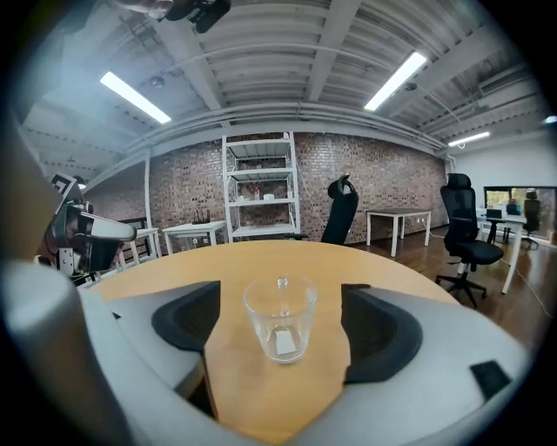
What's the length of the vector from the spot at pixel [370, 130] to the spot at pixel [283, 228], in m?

2.79 metres

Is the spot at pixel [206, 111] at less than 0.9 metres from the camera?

No

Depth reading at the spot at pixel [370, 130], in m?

2.15 metres

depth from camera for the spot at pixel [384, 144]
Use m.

2.21 metres

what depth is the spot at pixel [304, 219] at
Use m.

2.30 metres

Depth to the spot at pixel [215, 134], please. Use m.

2.11 metres

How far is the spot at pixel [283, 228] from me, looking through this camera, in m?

1.84 metres

